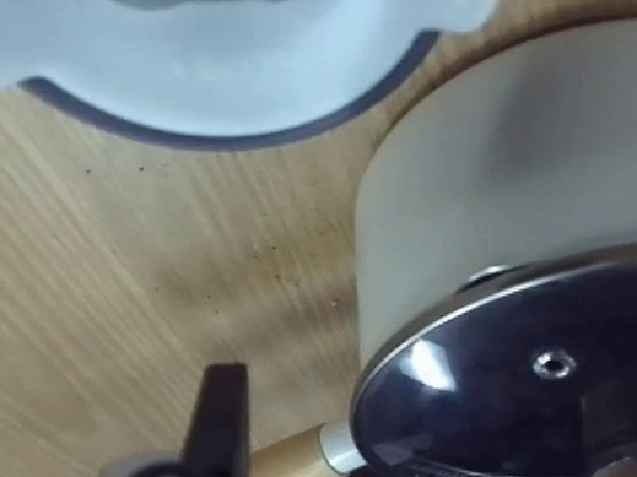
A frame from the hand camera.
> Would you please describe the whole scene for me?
A pale, rounded pot-like object and a shiny dark lid with a metal rim are on the right, above a light wood-grain surface. Part of a white object with a dark edge is at the top, and a blurry dark shape and a wooden handle with a metal collar are near the bottom. A few small dark specks are scattered on the surface.
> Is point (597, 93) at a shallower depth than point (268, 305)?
yep
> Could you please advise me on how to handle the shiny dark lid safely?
Hold it steadily and set it down gently, as it may be breakable and could be hot.
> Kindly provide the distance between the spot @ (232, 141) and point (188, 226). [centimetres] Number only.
16
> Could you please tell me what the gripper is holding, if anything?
Nothing that can be clearly seen.
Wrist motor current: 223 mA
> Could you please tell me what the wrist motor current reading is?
223 mA
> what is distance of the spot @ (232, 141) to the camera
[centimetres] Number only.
18
